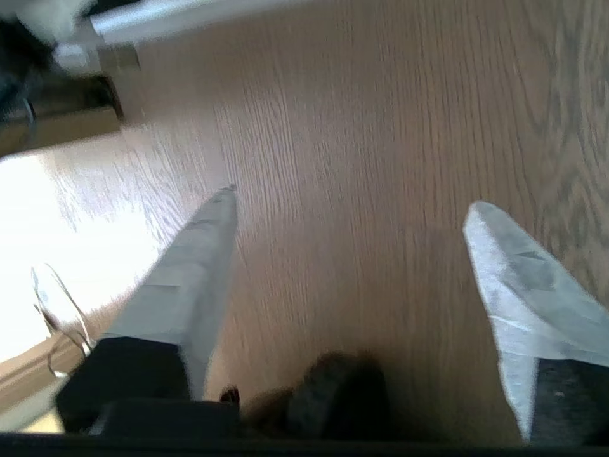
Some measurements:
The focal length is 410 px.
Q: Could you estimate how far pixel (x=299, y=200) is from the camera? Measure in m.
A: 0.503 m
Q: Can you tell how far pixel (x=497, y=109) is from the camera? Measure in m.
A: 0.325 m
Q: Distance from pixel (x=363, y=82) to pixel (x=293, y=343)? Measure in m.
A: 0.408 m
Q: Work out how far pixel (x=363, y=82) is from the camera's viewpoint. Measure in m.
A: 0.388 m
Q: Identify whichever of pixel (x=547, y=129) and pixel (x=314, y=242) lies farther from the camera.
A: pixel (x=314, y=242)
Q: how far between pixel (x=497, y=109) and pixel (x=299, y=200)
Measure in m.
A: 0.249 m
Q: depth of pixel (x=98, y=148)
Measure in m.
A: 0.782 m
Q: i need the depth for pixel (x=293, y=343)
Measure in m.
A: 0.634 m
